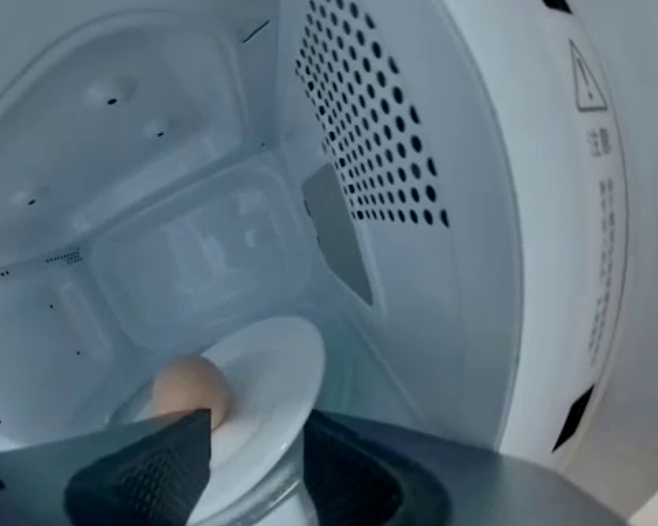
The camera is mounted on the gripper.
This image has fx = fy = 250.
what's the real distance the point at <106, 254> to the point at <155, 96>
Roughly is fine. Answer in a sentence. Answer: My estimate is 25 cm.
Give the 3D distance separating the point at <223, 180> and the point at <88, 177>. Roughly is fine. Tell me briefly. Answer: approx 15 cm
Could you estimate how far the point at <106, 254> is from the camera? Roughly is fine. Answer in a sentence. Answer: The depth is 25 cm.
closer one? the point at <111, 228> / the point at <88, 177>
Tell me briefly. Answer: Going with the point at <88, 177>.
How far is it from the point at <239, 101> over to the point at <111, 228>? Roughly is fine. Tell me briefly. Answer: Estimated: 23 cm.
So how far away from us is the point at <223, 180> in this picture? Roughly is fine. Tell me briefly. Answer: 27 cm, roughly.
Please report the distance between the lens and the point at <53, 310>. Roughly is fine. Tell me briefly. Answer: Around 17 cm.
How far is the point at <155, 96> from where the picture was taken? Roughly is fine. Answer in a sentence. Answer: It's roughly 11 cm from the lens.
